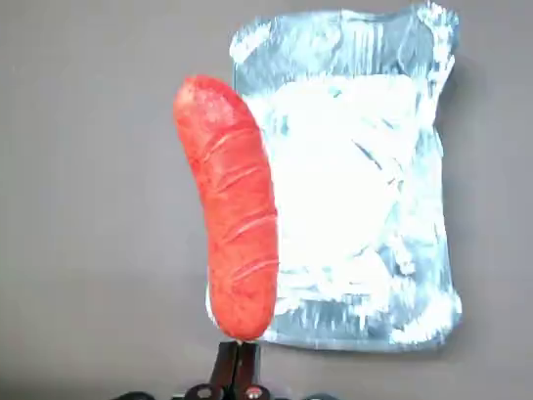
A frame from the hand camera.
What does the red-orange sausage at (218, 131) measure lengthwise? Answer in inches. Answer: about 3.4 inches
Does a 0.39 inches opening suffice to grasp the red-orange sausage at (218, 131) across its width? Answer: nope
Could you estimate how far the aluminum foil pan at (340, 87) is from the camera? Answer in inches. Answer: about 11.4 inches
Give me the range from the camera to the red-orange sausage at (218, 131). Answer in inches. Answer: about 4.7 inches
